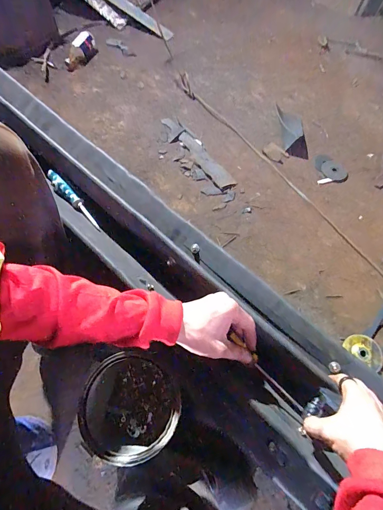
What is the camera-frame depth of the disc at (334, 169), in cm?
99.4
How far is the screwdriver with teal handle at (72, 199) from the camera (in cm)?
56.4
